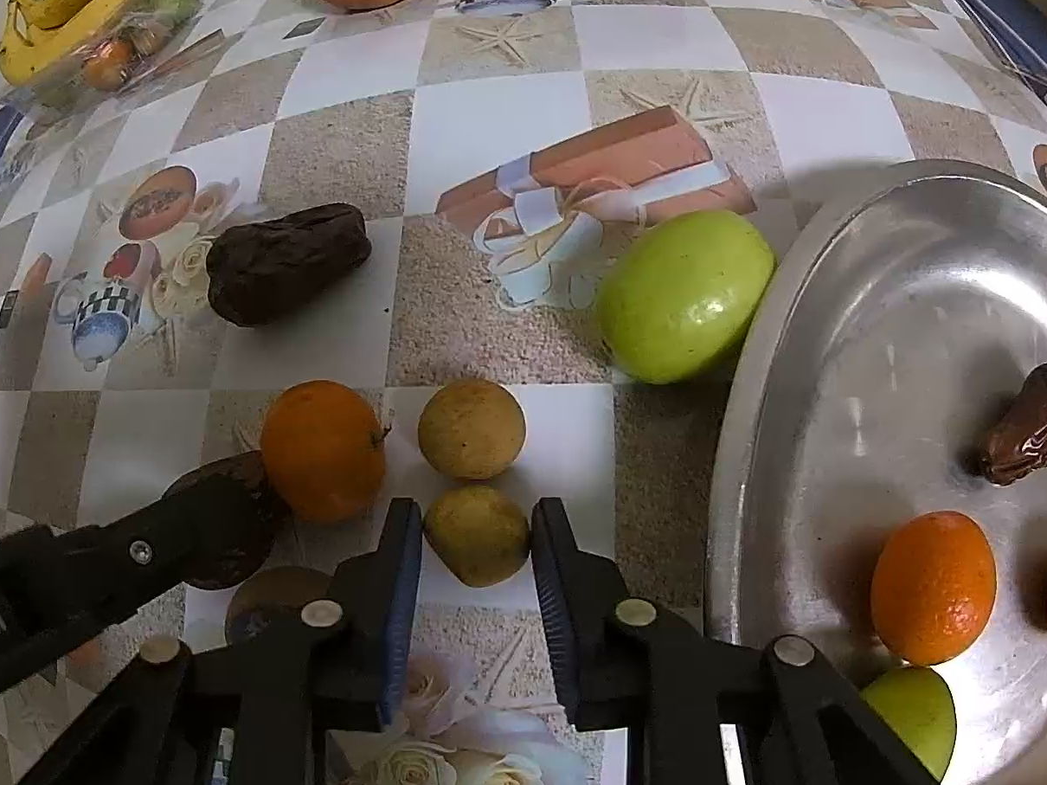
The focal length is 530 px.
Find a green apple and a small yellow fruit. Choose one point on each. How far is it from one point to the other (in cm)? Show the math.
Green apple: at (686, 288), depth ~ 11.2 cm
Small yellow fruit: at (474, 526), depth ~ 11.9 cm
Gap across the image ~ 7.2 cm
Depth gap = 11.9 - 11.2 = 0.7 cm
Total distance = sqrt(gap across the image**2 + depth gap**2) = sqrt(7.2**2 + 0.7**2) = 7.2 cm
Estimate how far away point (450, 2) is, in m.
0.220
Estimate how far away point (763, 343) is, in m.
0.105
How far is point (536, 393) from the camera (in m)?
0.146
